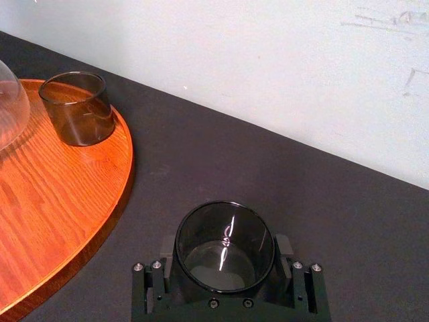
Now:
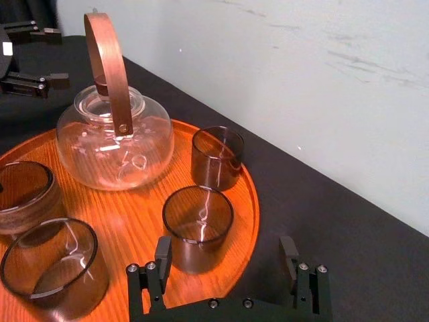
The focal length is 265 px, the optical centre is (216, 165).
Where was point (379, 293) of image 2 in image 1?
[262, 205]
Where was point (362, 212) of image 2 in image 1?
[248, 135]
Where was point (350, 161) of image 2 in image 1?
[230, 87]
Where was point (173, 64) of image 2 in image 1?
[31, 18]
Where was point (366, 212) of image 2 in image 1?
[253, 134]
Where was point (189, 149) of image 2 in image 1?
hidden
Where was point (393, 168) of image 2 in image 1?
[267, 83]
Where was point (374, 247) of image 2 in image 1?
[259, 164]
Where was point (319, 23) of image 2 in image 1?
out of view
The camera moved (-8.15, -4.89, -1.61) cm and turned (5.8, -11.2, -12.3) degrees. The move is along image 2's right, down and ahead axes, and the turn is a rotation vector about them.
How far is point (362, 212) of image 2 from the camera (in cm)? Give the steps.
Same point in image 1: (248, 135)
Lens distortion: small
Corrected for the turn = (248, 135) rotated by (-5.8, 11.2, 12.3) degrees = (305, 175)
Shift in x = 305 − 362 = -57 px
Pixels from centre = 305 − 216 = 89 px
Depth = (focal length × move right − pixels from centre × move ahead) ÷ shift = (265 × (-8.15) − 89 × (-1.61)) ÷ (-57) = (-2159.75 − (-143.29)) ÷ (-57) = -2016.46 ÷ (-57) = 35.4 cm
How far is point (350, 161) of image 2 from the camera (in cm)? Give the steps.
Same point in image 1: (230, 87)
Lens distortion: small
Corrected for the turn = (230, 87) rotated by (-5.8, 11.2, 12.3) degrees = (296, 123)
Shift in x = 296 − 350 = -54 px
Pixels from centre = 296 − 216 = 80 px
Depth = (focal length × move right − pixels from centre × move ahead) ÷ shift = (265 × (-8.15) − 80 × (-1.61)) ÷ (-54) = (-2159.75 − (-128.8)) ÷ (-54) = -2030.95 ÷ (-54) = 37.6 cm
